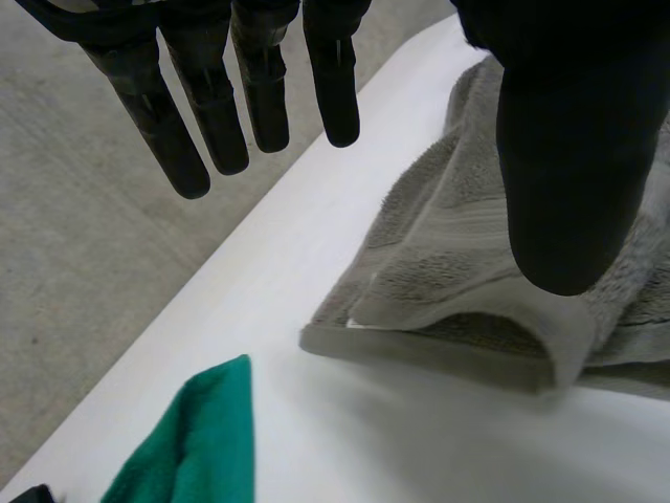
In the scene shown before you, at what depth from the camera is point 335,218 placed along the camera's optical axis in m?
0.442

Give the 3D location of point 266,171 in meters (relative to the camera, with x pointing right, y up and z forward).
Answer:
(-0.120, 0.145, 0.711)

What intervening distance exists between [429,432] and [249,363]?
0.186m

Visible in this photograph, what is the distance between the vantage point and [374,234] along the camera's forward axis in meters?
0.348

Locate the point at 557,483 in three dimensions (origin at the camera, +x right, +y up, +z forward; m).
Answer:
(0.083, -0.086, 0.153)

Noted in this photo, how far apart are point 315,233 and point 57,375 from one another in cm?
41.7

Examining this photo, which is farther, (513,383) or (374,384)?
(374,384)

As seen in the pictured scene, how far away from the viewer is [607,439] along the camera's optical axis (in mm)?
153

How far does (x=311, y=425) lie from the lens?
0.252 metres

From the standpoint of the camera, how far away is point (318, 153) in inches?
26.57

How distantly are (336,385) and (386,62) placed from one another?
0.761 m

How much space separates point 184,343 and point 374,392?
0.301m

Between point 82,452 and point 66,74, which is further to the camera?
point 66,74

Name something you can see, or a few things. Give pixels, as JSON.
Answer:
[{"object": "towel", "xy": [461, 262]}]

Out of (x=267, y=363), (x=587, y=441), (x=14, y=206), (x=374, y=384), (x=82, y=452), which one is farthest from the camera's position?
(x=14, y=206)

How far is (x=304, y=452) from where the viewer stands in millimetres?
241

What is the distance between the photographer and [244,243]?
1.934 ft

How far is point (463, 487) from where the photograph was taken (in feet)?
0.567
